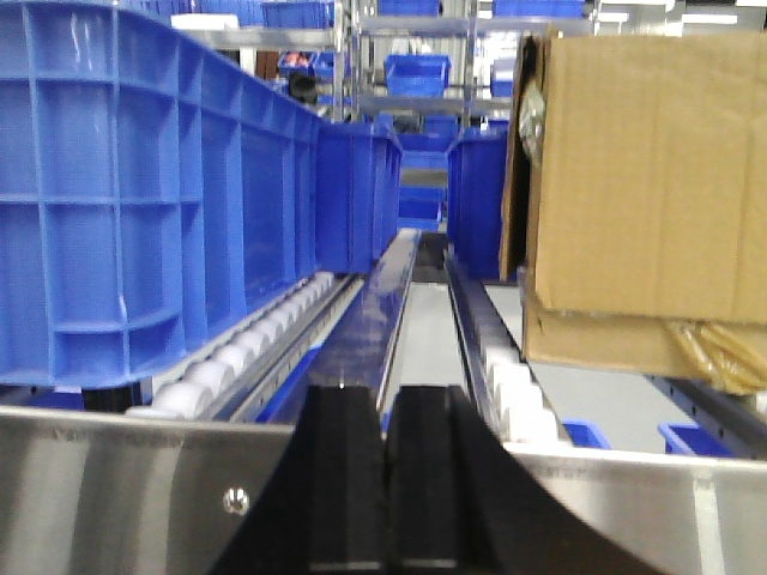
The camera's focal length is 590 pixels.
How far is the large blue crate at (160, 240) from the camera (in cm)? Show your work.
Actual size ≈ 16.2 cm
Edges: (160, 23), (160, 369)
Apparent size = 369 - 23 = 346 px
Depth = focal length * actual size / apparent size = 590 * 16.2 / 346 = 27.6 cm
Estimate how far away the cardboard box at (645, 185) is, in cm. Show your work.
Actual size ≈ 19.1 cm
Edges: (645, 37), (645, 371)
Apparent size = 371 - 37 = 334 px
Depth = focal length * actual size / apparent size = 590 * 19.1 / 334 = 33.7 cm
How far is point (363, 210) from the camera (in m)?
0.673
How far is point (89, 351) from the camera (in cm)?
26.4
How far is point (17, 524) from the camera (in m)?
0.195
